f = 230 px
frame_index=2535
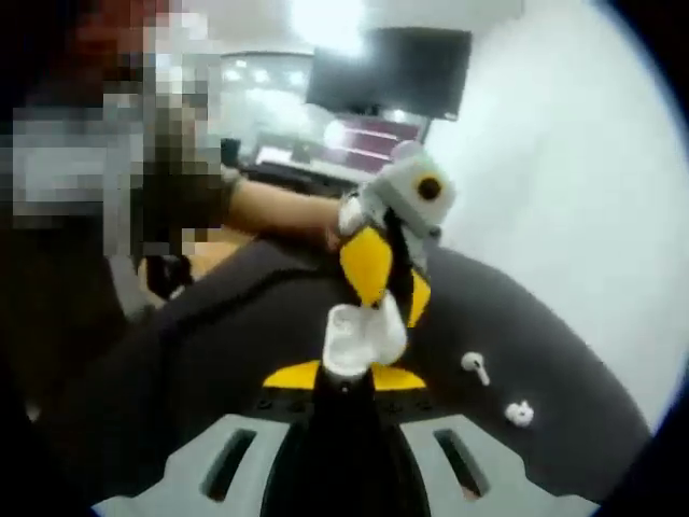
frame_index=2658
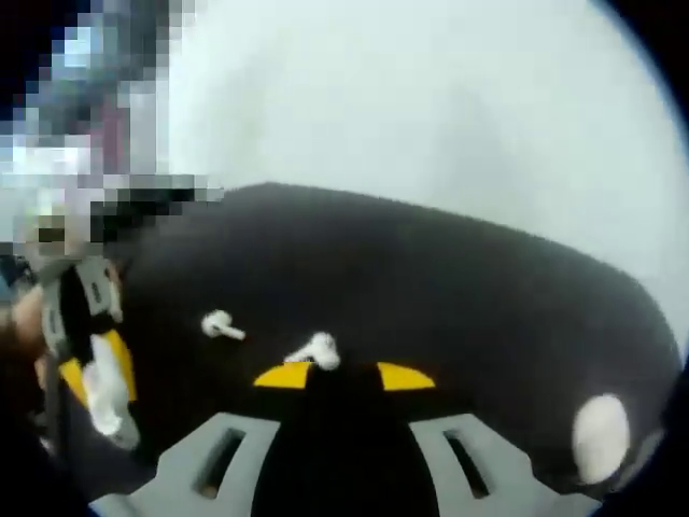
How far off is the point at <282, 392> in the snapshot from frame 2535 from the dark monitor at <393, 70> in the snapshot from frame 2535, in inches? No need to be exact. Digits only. 33
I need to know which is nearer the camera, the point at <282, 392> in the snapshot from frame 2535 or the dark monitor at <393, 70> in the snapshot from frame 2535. point at <282, 392> in the snapshot from frame 2535
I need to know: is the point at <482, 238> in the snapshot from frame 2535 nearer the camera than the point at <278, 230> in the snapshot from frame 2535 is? Nope
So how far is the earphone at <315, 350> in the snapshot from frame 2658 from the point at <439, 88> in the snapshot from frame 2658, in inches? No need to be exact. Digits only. 20
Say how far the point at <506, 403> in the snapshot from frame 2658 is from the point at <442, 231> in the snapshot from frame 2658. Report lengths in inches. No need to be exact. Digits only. 11
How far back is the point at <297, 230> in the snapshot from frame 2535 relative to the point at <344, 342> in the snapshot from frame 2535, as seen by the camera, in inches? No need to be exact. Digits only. 8
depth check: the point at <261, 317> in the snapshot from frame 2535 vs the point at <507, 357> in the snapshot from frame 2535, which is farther point at <507, 357> in the snapshot from frame 2535
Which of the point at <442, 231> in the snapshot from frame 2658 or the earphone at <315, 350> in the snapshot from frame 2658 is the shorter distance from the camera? earphone at <315, 350> in the snapshot from frame 2658
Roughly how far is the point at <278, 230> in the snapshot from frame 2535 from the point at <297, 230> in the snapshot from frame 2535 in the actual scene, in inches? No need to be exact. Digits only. 1
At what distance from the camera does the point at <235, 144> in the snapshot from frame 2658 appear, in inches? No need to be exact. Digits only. 30
